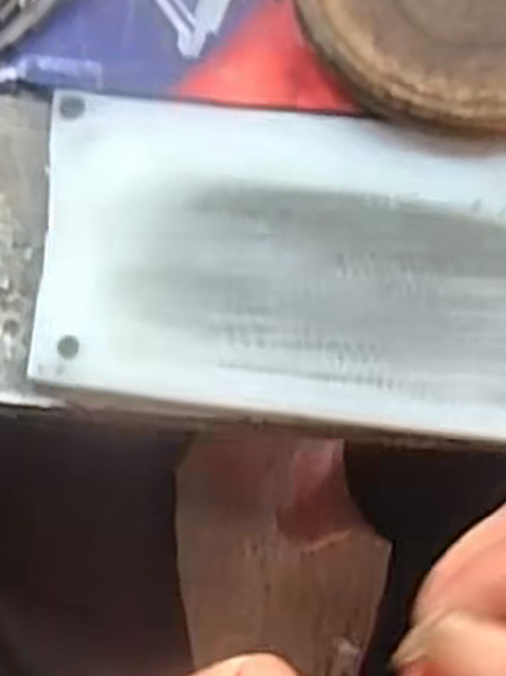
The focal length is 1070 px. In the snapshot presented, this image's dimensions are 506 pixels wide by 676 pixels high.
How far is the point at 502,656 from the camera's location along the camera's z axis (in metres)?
0.19

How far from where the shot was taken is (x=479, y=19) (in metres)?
0.35

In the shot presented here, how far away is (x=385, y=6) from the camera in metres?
0.35

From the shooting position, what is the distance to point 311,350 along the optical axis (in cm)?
31.7

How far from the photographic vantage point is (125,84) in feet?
1.14

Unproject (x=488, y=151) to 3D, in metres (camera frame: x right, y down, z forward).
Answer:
(0.071, -0.055, 0.338)

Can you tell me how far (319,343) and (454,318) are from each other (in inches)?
1.59

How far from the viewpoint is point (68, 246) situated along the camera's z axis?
32.2 centimetres

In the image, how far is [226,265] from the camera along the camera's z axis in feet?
1.06

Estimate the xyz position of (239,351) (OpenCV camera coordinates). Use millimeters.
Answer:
(-4, 4, 315)

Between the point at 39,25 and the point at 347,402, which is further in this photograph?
the point at 39,25

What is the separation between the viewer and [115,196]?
32.8 cm

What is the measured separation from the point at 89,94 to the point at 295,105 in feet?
0.21

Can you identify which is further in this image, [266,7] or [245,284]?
[266,7]

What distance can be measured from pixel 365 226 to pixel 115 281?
76 millimetres

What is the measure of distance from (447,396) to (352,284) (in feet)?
0.14

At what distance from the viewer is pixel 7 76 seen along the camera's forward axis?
0.35m

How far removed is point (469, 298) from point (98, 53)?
138 millimetres

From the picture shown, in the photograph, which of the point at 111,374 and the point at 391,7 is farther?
the point at 391,7

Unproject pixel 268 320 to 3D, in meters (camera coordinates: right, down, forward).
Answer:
(0.004, -0.005, 0.318)

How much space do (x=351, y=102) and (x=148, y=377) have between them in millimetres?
105
